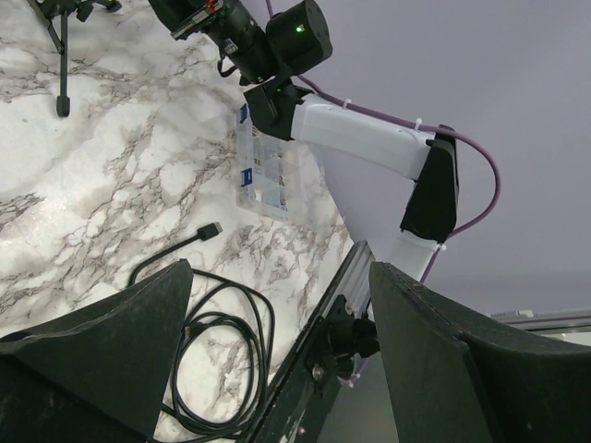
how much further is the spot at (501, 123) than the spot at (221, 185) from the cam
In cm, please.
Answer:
11.2 centimetres
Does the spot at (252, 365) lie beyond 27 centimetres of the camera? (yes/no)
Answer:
yes
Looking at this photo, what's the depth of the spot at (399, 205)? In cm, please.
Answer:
85.1 centimetres
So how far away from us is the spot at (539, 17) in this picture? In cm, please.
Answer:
58.4 centimetres
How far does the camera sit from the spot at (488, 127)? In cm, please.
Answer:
69.3 centimetres
